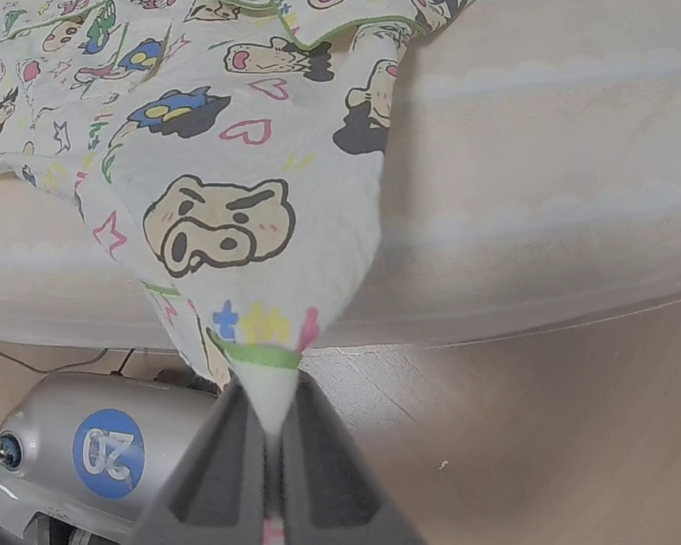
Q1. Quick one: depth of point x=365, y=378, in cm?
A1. 59.8 centimetres

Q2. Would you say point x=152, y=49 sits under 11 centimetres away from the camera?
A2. no

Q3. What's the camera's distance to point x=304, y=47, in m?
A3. 0.190 metres

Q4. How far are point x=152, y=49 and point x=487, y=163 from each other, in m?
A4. 0.223 metres

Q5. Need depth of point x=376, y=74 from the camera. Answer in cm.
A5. 13.5 centimetres

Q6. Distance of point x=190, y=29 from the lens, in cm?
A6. 20.7 centimetres

